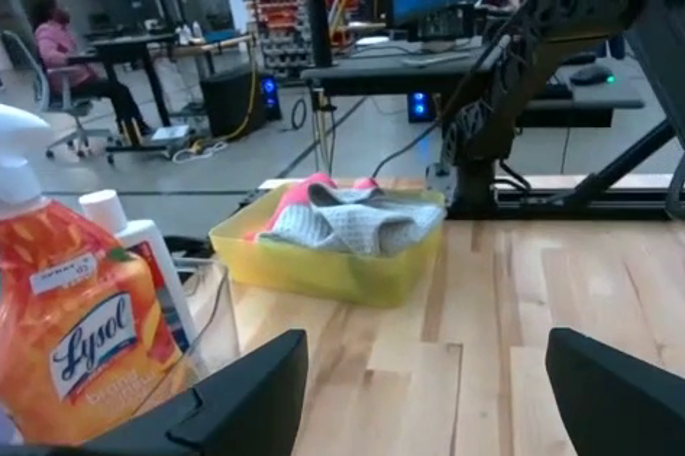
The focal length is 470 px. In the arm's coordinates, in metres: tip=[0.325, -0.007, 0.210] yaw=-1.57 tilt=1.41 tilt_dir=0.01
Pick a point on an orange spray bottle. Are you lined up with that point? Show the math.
Orange spray bottle: at (65, 333)
Where the gripper would land if lowered vertically: below the image
Offset right in the image ≈ -0.227 m
Offset up in the image ≈ 0.153 m
Image right, in the arm's axes = (cos(yaw), sin(yaw)) = (cos(-1.57), sin(-1.57)) = (0.001, -1.000)
Image up, in the arm's axes = (-sin(yaw), cos(yaw)) = (1.000, 0.001)
Move = offset right × image right + offset up × image up = -0.227 × (0.001, -1.000) + 0.153 × (1.000, 0.001) = (0.153, 0.227) m
Target = tip + move = (0.325, -0.007) + (0.153, 0.227) = (0.478, 0.220) m
Distance to move = √(0.153² + 0.227²) = 0.274 m
Lined up (within 0.02 m)? 0.274 ≥ 0.02, so no
